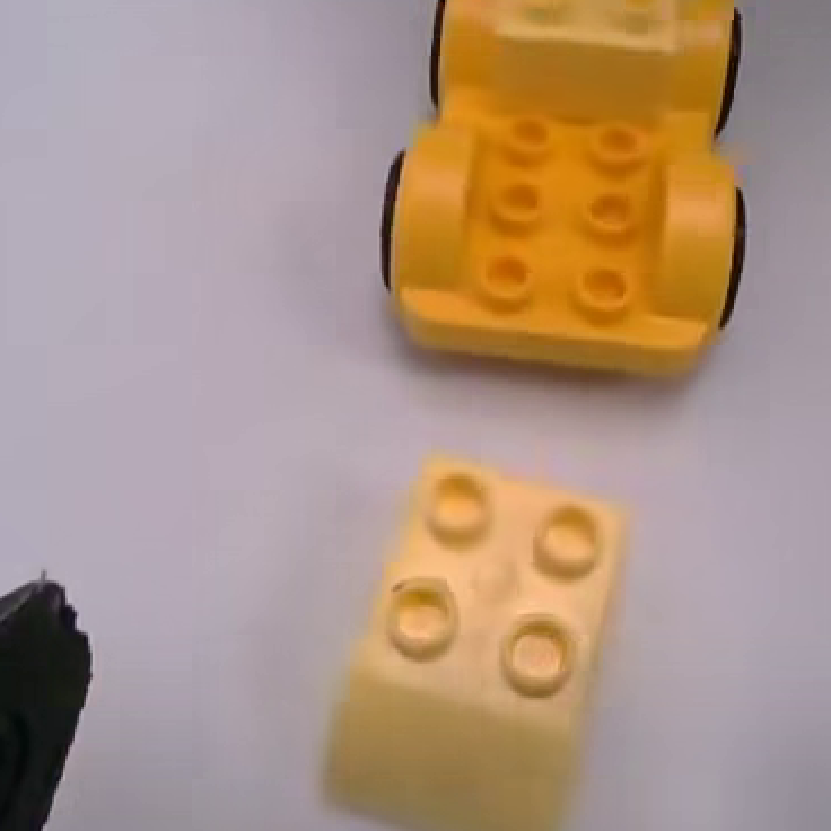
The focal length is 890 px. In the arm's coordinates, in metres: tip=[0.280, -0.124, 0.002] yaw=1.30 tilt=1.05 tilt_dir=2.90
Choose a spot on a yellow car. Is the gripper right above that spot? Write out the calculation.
Yellow car: at (561, 299)
Going straight down, the gripper lands at: (512, 674)
Error right in the picture: about 0.008 m
Error up in the picture: about 0.058 m
Picture right, in the arm's axes = (cos(yaw), sin(yaw)) = (cos(1.30), sin(1.30)) = (0.267, 0.964)
Picture up, in the arm's axes = (-sin(yaw), cos(yaw)) = (-0.964, 0.267)
Move = error right * picture right + error up * picture up = 0.008 * (0.267, 0.964) + 0.058 * (-0.964, 0.267) = (-0.054, 0.023) m
Goal = tip + move = (0.280, -0.124) + (-0.054, 0.023) = (0.226, -0.101) m
Length of the move = sqrt((-0.054)^2 + 0.023^2) = 0.059 m
Lined up (within 0.02 m)? 0.059 >= 0.02, so no
